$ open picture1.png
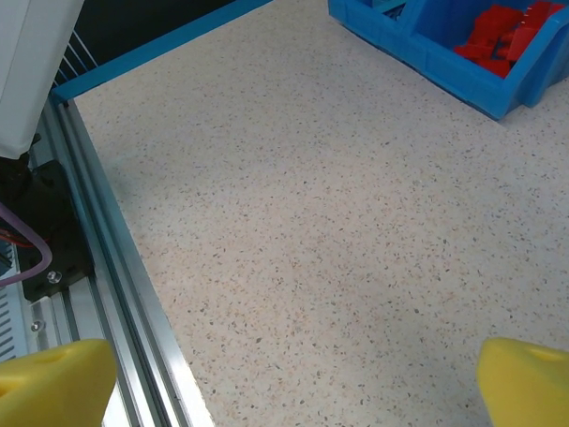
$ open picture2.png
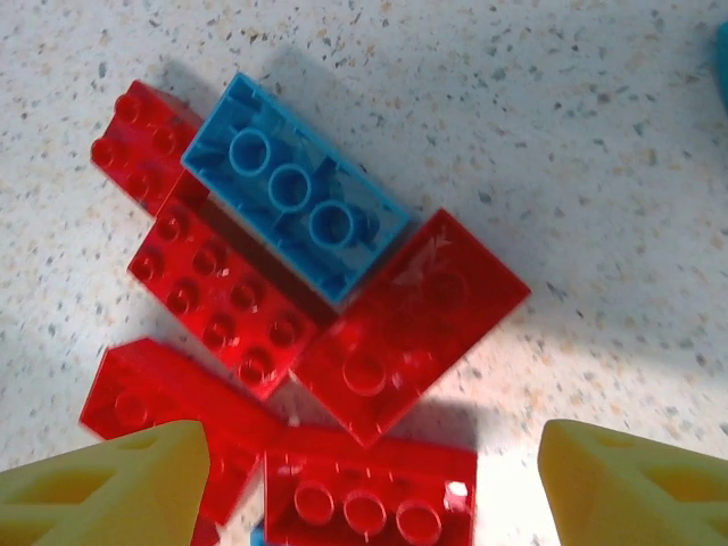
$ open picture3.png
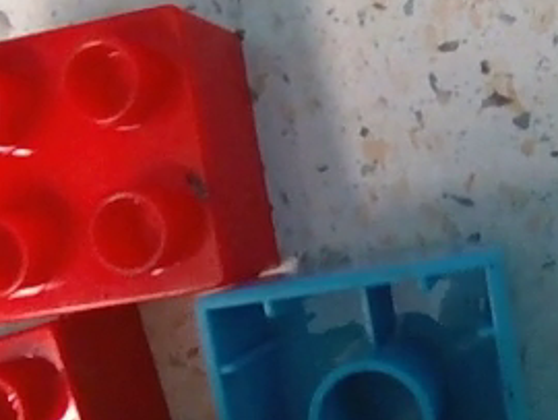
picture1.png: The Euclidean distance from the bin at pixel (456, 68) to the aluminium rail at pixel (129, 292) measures 41.6 cm.
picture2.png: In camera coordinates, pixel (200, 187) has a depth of 14.6 cm.
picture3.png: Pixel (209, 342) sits 9.1 cm from the camera.
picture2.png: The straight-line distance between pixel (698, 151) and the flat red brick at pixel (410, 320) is 8.9 cm.
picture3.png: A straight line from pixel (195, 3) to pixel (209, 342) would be 4.6 cm long.
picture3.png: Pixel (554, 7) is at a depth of 9.6 cm.
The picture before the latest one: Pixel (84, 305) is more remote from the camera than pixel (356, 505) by 4.4 cm.
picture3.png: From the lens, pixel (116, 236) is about 9.3 cm away.
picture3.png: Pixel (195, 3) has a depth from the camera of 11.1 cm.
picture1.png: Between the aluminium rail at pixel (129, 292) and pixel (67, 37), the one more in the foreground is pixel (67, 37).
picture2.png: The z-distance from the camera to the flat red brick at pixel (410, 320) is 12.0 cm.
